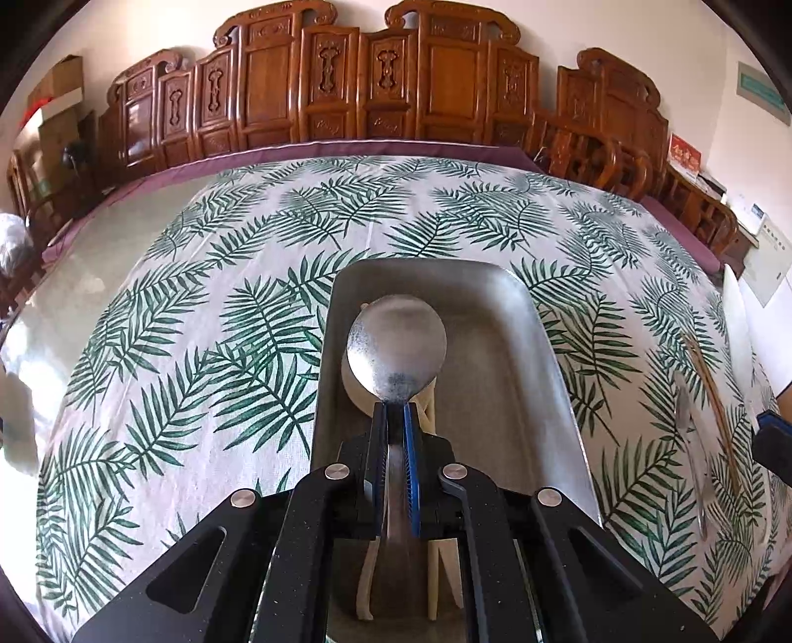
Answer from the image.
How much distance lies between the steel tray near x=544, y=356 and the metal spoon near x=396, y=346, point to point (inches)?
3.4 in.

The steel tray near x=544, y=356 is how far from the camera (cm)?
15.5 cm.

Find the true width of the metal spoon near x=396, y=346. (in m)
0.045 m.

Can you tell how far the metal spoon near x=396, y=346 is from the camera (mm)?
131 mm.

